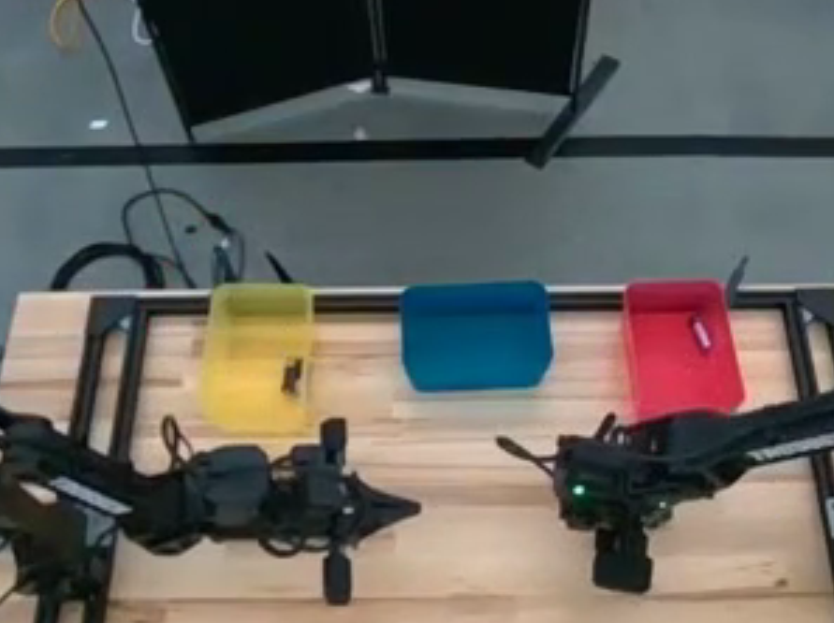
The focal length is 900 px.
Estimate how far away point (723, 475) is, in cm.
80.5
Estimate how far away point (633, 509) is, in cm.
92.2
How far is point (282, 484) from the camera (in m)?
0.89
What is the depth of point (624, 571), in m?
0.95
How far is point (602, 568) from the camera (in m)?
0.95
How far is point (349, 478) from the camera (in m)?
0.92
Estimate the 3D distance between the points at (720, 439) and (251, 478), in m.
0.42
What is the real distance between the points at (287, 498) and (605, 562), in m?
0.34
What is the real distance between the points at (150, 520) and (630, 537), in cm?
49.4
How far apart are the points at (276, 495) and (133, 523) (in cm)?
13.6
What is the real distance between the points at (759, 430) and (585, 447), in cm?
16.4
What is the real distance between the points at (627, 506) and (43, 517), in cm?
58.5
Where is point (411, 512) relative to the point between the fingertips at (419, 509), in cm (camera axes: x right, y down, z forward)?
-0.8, 0.2, -1.0
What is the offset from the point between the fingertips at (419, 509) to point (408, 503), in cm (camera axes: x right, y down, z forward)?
-1.1, -0.6, -0.7
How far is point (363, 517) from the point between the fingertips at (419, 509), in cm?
6.6
